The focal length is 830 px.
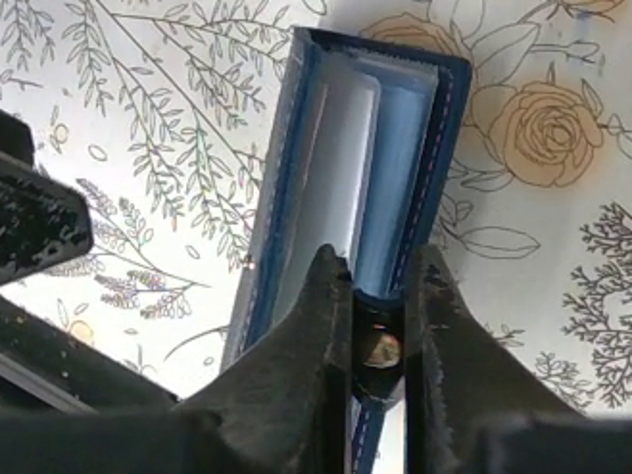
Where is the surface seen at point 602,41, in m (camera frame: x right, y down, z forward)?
(0.070, -0.048, 0.195)

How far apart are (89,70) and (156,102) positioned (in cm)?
2.9

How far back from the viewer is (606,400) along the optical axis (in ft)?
0.676

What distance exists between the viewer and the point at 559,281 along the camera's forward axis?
0.207 metres

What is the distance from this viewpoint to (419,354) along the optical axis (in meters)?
0.095

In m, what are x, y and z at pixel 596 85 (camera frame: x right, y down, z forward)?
(0.069, -0.037, 0.197)

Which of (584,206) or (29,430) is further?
(584,206)

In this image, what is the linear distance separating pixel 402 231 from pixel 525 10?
0.239 ft

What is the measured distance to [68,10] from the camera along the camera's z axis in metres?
0.271

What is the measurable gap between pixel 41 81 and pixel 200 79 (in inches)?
2.50

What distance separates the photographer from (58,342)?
0.291 metres

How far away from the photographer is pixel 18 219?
0.501ft

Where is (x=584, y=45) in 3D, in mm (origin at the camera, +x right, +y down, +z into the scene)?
(66, -47, 197)

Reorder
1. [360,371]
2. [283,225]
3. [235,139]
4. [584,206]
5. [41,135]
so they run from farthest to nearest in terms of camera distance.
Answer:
[41,135], [235,139], [584,206], [283,225], [360,371]

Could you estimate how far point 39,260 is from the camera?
0.158 meters

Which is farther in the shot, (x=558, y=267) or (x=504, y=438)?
(x=558, y=267)

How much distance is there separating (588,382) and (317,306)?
0.119 metres

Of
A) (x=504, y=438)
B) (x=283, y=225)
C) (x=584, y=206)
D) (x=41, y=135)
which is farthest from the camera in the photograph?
(x=41, y=135)

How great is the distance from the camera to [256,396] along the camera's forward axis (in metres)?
0.084

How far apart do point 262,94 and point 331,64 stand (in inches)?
3.26

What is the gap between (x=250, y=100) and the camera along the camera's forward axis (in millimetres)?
244

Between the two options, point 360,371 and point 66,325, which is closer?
point 360,371

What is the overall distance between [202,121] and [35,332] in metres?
0.100
